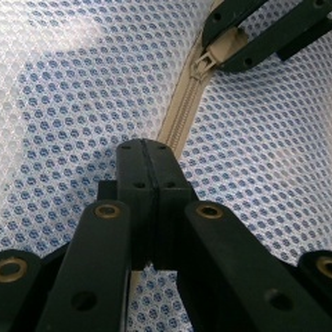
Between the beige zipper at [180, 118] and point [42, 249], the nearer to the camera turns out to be point [42, 249].
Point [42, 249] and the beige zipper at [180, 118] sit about 0.065 metres from each other.
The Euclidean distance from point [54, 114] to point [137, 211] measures 0.047 metres.
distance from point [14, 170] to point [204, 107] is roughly 0.072 metres
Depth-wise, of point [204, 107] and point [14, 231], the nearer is point [14, 231].
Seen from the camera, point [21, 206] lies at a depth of 0.087 metres.
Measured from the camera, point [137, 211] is 0.074 metres away.
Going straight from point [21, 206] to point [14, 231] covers 0.008 metres.
